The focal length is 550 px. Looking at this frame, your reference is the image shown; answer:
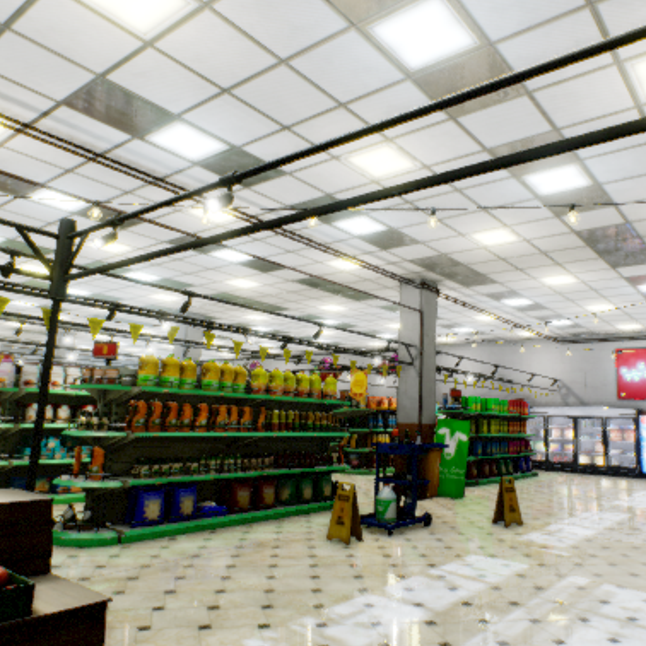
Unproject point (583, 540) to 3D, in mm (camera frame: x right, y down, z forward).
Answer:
(3754, 3125, 7485)

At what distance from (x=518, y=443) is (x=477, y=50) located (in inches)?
537

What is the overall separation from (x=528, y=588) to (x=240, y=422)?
499cm

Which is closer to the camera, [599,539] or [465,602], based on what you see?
[465,602]

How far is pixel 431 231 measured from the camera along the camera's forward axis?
9.77 meters

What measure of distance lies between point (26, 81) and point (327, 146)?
4381mm

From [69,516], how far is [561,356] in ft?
58.9

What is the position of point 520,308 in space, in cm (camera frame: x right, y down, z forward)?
(590, -43, 1566)

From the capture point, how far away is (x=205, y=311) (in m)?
19.0

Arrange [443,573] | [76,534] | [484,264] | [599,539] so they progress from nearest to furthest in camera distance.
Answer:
1. [443,573]
2. [76,534]
3. [599,539]
4. [484,264]

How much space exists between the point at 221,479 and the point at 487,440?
30.8ft

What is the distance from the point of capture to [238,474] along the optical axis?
836 cm

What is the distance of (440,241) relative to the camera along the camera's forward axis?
33.8ft

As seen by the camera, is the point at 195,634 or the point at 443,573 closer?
the point at 195,634

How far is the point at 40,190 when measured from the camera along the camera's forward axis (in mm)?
9222

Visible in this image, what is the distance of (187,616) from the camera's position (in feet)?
14.9

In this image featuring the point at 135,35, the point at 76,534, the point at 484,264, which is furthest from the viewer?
the point at 484,264

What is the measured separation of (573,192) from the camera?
770 centimetres

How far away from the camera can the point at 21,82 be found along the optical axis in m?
6.21

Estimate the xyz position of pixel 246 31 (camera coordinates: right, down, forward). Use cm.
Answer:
(-66, -263, 503)

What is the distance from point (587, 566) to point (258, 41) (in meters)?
6.64

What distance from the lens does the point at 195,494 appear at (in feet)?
26.2

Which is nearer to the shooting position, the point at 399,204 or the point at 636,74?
the point at 636,74
